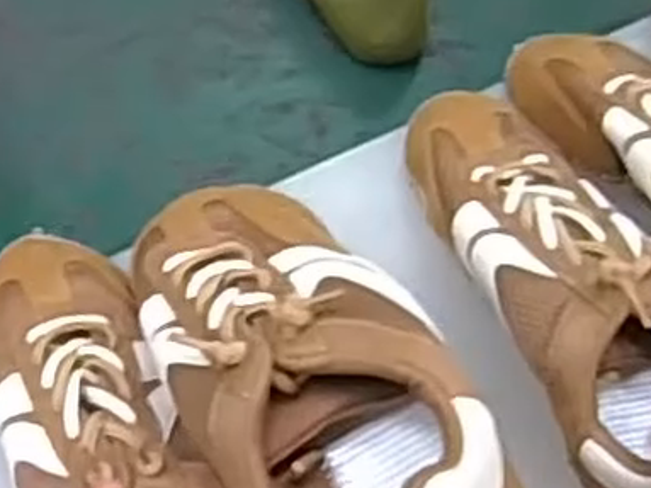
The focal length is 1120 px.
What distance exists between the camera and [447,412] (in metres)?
0.378

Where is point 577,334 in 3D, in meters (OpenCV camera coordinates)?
(0.097, 0.036, 0.480)

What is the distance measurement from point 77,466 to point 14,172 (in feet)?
0.747

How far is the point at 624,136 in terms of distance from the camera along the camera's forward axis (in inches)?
21.33

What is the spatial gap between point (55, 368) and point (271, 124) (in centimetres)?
23.3

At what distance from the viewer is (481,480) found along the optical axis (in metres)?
0.364

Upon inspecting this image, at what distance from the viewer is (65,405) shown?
440 mm

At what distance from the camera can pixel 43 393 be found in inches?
17.43

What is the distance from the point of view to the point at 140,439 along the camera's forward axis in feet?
1.426

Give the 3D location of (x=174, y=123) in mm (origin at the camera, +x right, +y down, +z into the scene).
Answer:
(-87, -69, 631)

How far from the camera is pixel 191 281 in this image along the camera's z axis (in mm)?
448

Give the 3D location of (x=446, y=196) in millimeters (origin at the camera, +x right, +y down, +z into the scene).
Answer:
(52, -22, 528)

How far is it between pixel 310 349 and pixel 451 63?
0.322 meters

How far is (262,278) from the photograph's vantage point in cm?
43.8

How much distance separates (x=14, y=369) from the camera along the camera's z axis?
0.451m
